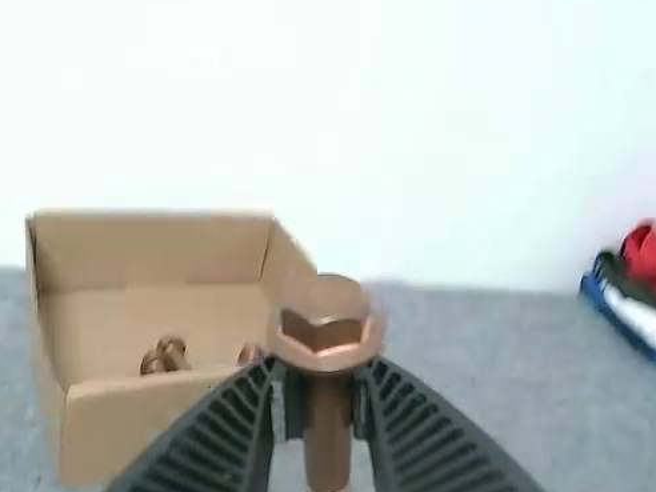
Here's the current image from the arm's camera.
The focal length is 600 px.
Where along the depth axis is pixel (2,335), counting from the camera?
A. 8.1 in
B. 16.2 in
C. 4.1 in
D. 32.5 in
B
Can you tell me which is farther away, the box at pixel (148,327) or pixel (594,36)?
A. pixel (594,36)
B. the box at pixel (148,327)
A
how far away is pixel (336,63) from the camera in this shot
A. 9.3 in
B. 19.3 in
B
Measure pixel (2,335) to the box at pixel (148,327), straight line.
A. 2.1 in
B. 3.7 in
B
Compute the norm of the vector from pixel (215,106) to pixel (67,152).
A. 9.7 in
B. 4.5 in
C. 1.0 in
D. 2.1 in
B
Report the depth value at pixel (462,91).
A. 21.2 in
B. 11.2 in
A
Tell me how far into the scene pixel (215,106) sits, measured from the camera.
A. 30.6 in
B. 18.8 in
B
